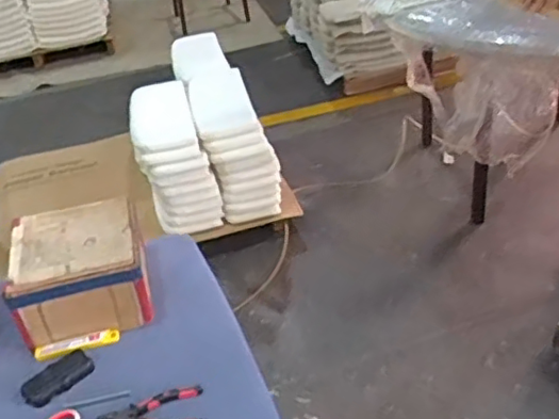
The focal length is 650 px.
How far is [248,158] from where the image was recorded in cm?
230.6

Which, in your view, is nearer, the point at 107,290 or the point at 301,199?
the point at 107,290

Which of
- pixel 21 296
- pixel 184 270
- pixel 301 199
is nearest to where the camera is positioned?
pixel 21 296

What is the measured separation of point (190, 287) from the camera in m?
1.16

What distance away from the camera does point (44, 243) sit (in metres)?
1.11

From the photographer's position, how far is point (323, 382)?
6.076 feet

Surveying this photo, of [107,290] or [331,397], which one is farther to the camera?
[331,397]

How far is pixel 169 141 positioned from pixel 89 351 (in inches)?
57.80

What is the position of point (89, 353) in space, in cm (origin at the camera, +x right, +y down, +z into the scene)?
(-31.0, 23.5, 105.7)

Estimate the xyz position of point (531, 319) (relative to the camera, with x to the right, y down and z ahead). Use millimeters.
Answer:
(761, 331, 1985)

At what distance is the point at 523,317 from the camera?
1995 millimetres

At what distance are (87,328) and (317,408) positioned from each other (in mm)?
929

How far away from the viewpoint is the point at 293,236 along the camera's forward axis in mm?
2512

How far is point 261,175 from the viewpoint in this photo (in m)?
2.35

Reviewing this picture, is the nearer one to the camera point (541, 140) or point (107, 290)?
point (107, 290)

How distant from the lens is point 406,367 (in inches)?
74.08

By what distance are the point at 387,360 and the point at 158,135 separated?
1.20 meters

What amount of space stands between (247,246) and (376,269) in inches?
25.51

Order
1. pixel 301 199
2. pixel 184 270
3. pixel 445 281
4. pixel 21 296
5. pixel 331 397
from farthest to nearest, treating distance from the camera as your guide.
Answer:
pixel 301 199
pixel 445 281
pixel 331 397
pixel 184 270
pixel 21 296

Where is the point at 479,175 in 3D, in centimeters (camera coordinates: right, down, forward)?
(65.1, -11.1, 213.4)

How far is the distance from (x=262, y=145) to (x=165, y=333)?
1.30 metres

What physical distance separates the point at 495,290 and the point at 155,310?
1.29 m

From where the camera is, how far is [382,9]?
216.1 centimetres
